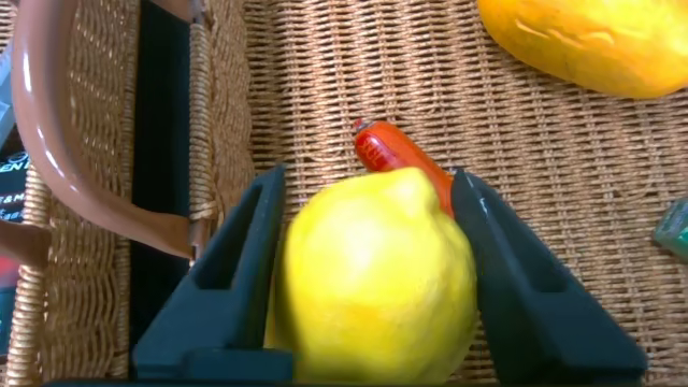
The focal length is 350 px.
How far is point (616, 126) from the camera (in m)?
0.20
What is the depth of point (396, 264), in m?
0.09
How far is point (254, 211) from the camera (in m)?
0.11
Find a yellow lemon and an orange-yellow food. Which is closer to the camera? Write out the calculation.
Yellow lemon: at (370, 281), depth: about 9.2 cm
Orange-yellow food: at (591, 43), depth: about 17.1 cm
Comparison: 9.2 < 17.1
Closer: yellow lemon
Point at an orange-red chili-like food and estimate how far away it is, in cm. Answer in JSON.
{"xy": [398, 156], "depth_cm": 18.4}
